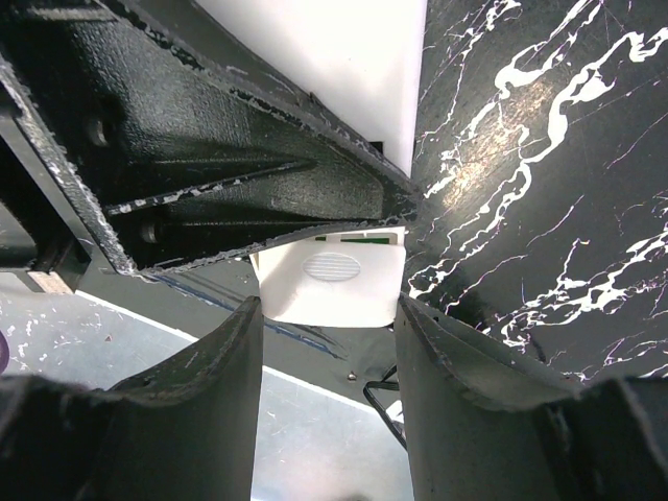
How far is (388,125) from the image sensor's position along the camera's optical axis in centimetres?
10.1

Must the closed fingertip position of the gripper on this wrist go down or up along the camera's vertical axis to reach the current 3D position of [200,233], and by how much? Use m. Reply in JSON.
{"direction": "up", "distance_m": 0.025}

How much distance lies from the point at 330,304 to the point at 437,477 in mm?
76

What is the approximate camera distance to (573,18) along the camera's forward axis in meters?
0.223

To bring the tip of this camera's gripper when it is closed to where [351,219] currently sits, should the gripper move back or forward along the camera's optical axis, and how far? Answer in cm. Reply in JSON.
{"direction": "back", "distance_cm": 3.4}

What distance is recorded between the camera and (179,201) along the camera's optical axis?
0.108m

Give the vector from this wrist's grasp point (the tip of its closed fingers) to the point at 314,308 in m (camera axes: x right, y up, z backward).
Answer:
(-0.007, 0.000, -0.002)

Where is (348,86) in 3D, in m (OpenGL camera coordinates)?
(0.002, 0.038, -0.093)

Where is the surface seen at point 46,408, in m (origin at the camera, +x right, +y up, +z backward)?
(-0.027, -0.014, -0.038)

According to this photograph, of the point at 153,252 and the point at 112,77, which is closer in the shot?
the point at 112,77

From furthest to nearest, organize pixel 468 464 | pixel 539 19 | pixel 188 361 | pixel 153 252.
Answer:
pixel 539 19 > pixel 153 252 > pixel 188 361 > pixel 468 464

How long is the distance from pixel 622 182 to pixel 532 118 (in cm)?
8.5

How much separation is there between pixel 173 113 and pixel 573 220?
0.301 meters

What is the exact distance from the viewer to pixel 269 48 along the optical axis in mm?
87

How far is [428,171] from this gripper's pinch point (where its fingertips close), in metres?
0.170

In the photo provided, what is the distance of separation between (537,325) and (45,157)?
0.389 metres

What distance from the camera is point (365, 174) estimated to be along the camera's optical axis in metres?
0.104

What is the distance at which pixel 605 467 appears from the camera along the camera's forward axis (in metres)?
0.038

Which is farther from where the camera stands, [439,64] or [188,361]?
[439,64]

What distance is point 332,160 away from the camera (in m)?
0.100

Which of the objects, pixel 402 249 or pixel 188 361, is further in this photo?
pixel 402 249

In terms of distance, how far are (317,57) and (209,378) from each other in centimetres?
7.0

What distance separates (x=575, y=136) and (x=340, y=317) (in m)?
0.214

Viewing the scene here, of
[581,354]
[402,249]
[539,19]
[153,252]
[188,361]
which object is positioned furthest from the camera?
[581,354]

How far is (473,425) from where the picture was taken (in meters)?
0.062

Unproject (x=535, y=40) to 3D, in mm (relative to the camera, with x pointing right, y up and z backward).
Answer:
(113, 123, -231)

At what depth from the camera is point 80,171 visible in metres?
0.081
